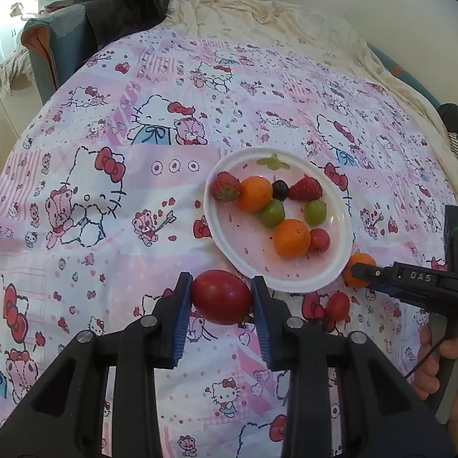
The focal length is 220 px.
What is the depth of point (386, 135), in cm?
42.6
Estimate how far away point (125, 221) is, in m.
0.225
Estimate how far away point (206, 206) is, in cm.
22.5
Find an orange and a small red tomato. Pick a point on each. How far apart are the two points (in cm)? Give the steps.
Orange: at (290, 237), depth ≈ 22.3 cm
Small red tomato: at (320, 242), depth ≈ 23.6 cm
Gap in the image plane ≈ 4.3 cm
Depth gap = 23.6 - 22.3 = 1.3 cm
Straight-line distance = √(gap in the image plane² + depth gap²) = √(4.3² + 1.3²) = 4.5 cm
